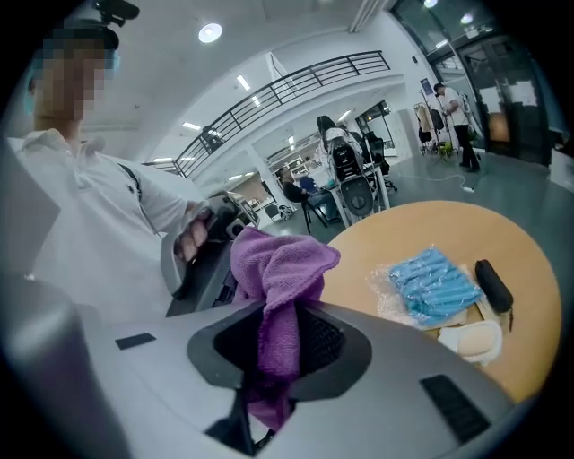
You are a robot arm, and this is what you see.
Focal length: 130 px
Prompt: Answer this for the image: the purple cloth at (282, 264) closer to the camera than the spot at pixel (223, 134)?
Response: Yep

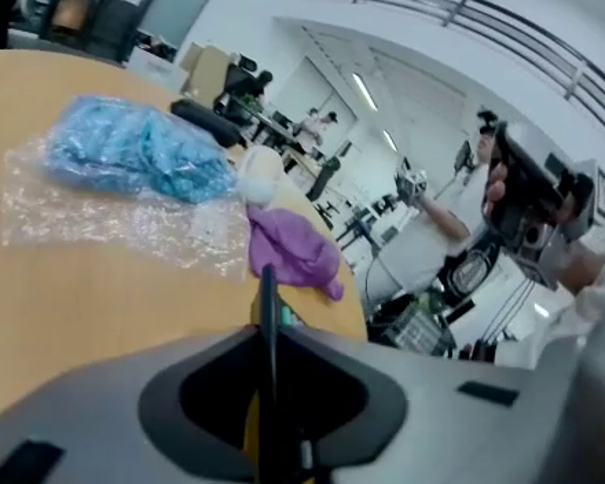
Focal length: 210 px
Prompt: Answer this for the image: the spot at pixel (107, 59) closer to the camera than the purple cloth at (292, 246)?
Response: Nope

